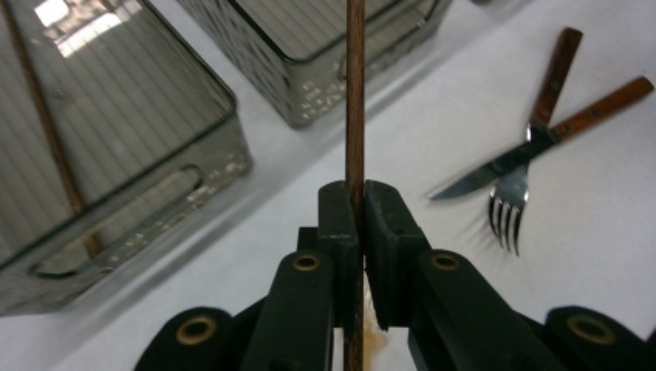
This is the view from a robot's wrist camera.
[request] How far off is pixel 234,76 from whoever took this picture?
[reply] roughly 24.9 centimetres
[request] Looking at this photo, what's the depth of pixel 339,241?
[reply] roughly 7.2 centimetres
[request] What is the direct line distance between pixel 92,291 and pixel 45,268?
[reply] roughly 6.0 centimetres
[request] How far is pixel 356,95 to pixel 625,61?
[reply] roughly 31.0 centimetres
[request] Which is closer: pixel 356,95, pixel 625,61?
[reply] pixel 356,95
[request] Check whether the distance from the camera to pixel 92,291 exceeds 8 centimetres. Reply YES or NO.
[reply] YES
